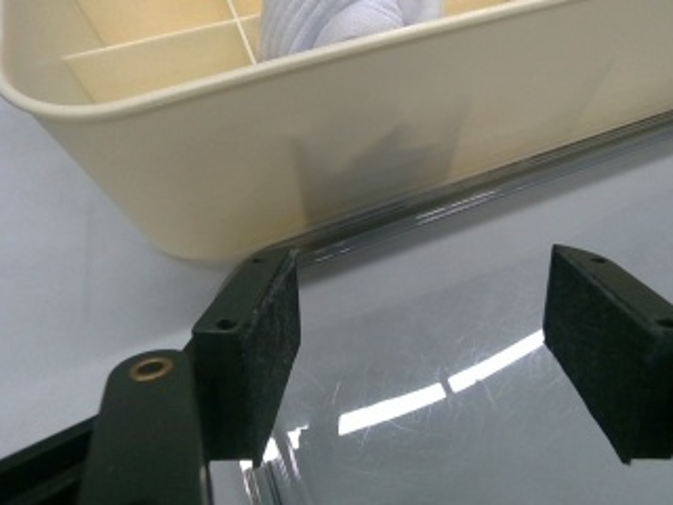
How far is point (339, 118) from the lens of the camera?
126 mm

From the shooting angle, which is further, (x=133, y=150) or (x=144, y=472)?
(x=133, y=150)

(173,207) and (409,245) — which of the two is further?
(409,245)

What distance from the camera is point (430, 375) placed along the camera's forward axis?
142mm

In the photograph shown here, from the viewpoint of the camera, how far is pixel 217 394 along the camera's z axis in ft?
0.223

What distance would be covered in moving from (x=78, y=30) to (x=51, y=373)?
12.7 cm

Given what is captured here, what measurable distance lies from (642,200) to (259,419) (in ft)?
0.572

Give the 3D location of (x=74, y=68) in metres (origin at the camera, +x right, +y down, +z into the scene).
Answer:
(-0.084, -0.060, 0.155)

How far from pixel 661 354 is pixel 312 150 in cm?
10.0

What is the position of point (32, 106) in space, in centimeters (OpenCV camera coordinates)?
(-6.3, -3.0, 10.1)

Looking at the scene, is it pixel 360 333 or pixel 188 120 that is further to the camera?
pixel 360 333

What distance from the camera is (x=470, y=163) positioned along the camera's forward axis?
16.8 cm

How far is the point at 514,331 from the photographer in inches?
5.82

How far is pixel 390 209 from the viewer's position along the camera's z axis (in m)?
0.171

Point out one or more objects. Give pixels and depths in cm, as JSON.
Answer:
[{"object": "cream organiser", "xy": [352, 127], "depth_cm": 13.1}]

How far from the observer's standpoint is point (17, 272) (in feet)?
0.564

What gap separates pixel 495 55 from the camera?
12.6 centimetres

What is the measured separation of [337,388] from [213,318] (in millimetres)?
81
